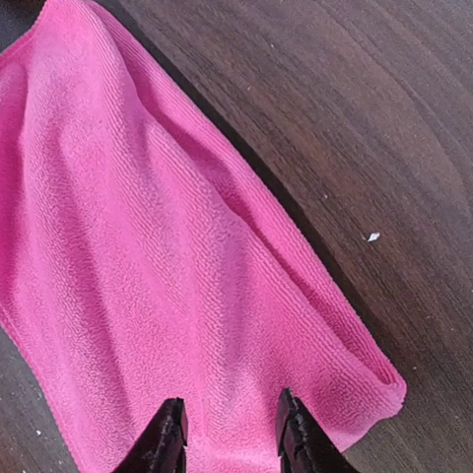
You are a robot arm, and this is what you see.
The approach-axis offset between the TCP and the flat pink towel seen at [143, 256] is 2.2 inches.
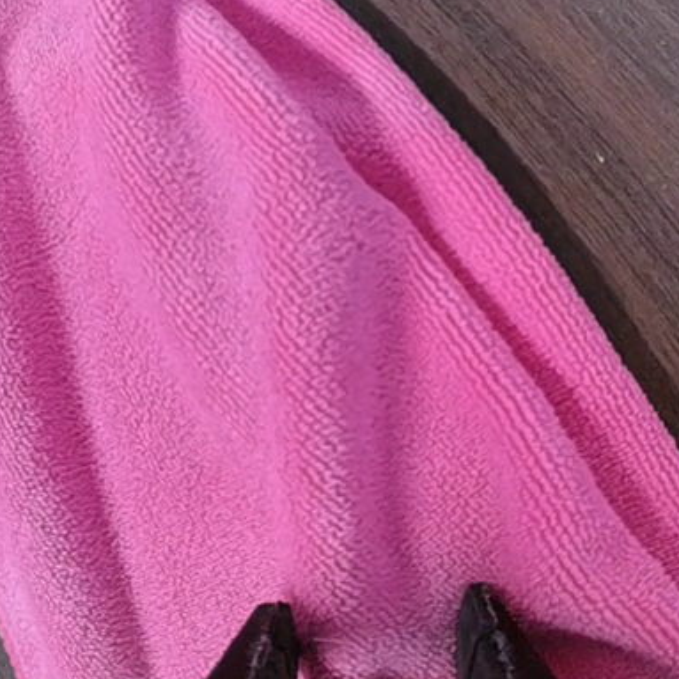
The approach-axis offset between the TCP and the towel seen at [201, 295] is 1.0 inches.
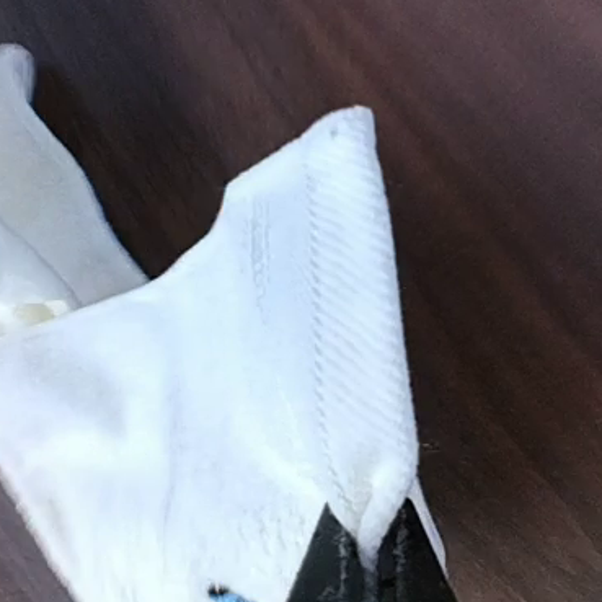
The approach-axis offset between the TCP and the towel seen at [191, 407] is 2.9 inches.
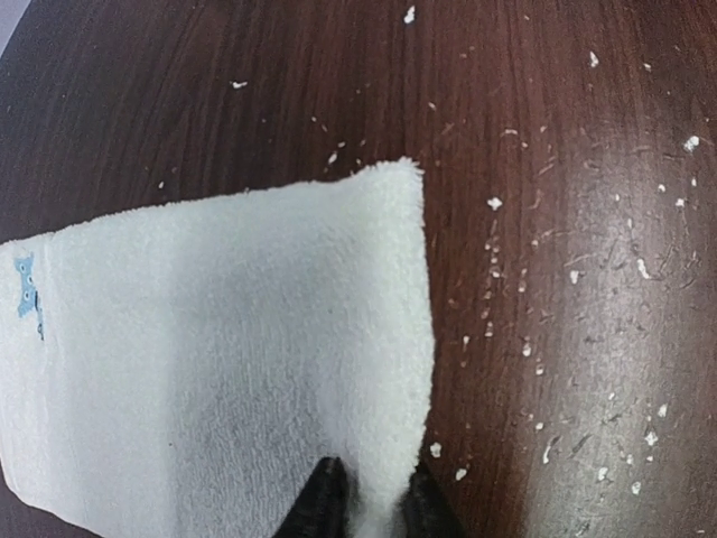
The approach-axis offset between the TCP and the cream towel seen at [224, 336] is 1.2 inches.
